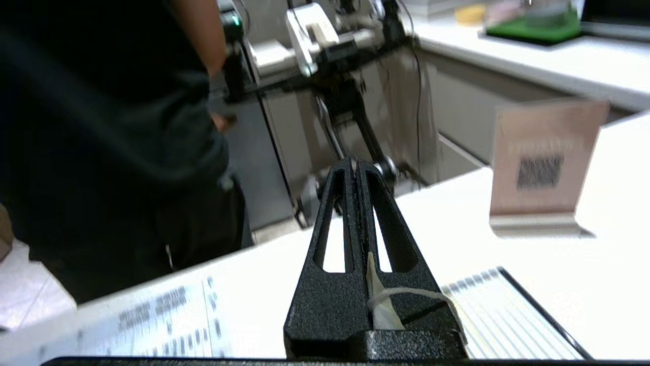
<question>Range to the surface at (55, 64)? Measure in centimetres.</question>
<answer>39.8 centimetres.</answer>
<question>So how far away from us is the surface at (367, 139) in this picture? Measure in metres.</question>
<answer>1.245 metres.</answer>
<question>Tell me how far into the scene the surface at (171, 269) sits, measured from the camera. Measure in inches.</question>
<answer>22.8 inches.</answer>
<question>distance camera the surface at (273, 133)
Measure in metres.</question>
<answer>1.601 metres.</answer>
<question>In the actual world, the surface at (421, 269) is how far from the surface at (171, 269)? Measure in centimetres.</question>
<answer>58.8 centimetres.</answer>
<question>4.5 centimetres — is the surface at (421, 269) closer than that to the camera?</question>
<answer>No.</answer>
